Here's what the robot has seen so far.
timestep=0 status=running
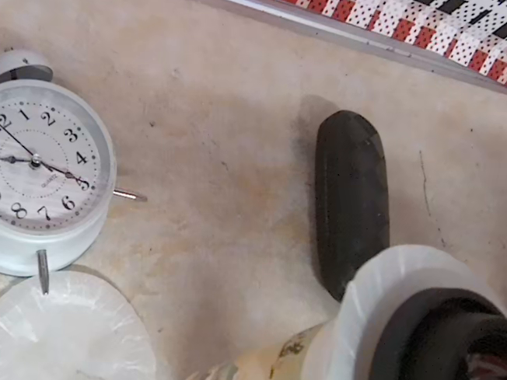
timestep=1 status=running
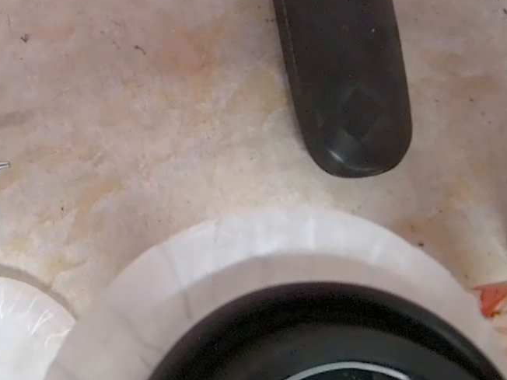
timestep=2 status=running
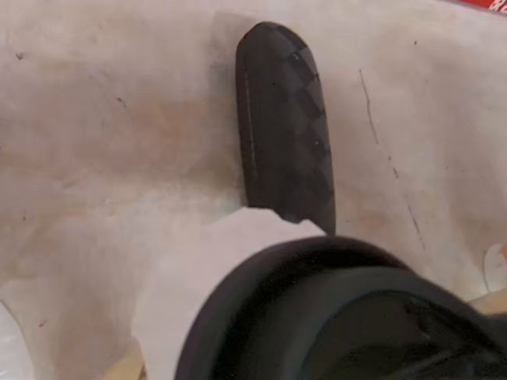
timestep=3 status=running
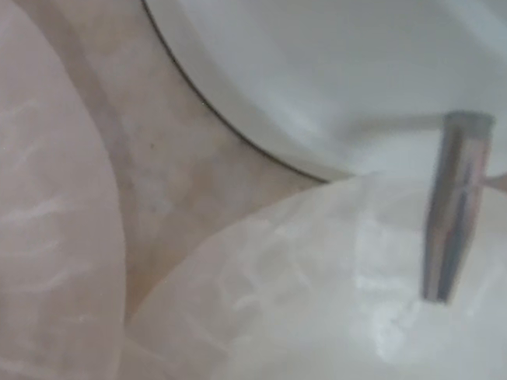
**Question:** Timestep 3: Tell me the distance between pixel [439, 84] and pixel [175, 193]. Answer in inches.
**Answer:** My estimate is 1.8 inches.

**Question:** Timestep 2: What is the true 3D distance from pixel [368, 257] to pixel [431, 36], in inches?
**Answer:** Around 18.4 inches.

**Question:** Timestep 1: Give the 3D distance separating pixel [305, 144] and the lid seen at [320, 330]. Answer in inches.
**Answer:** I'd say 8.2 inches.

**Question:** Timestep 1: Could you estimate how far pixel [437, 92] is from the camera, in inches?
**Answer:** About 13.8 inches.

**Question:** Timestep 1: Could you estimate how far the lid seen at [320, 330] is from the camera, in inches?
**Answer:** It's about 4.0 inches away.

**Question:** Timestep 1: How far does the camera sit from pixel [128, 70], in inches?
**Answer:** Depth: 11.9 inches.

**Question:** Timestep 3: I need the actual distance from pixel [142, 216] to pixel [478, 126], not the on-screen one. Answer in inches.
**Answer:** The distance is about 2.1 inches.

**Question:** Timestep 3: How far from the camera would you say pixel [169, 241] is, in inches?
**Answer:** Estimated at 3.9 inches.

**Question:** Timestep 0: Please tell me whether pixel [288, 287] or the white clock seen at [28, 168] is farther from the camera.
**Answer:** That's pixel [288, 287].

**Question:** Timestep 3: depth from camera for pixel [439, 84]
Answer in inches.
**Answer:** About 3.1 inches.

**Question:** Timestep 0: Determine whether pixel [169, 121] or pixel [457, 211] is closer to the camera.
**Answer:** It's pixel [169, 121].

